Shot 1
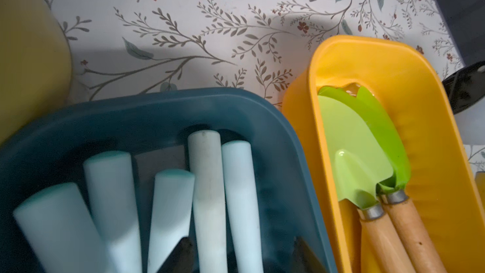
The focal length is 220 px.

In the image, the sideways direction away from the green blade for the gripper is left.
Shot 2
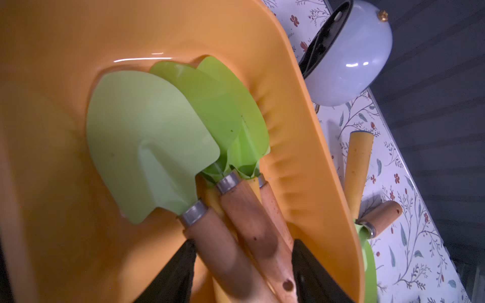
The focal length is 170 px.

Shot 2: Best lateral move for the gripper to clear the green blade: right.
